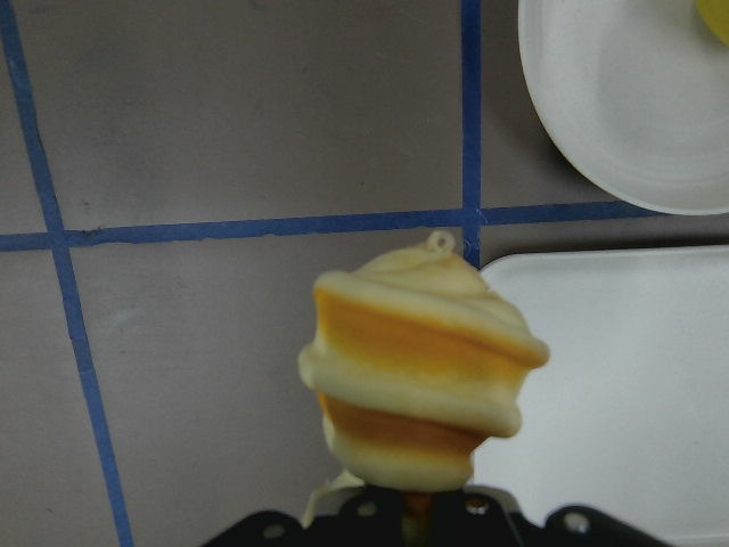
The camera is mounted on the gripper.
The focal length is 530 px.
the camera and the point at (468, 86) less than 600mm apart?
yes
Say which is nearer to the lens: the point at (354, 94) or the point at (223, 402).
the point at (354, 94)
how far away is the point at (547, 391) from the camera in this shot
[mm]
about 334mm
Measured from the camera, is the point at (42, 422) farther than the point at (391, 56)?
yes
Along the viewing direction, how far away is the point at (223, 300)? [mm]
about 318mm
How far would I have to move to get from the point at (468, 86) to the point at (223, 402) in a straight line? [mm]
about 240mm
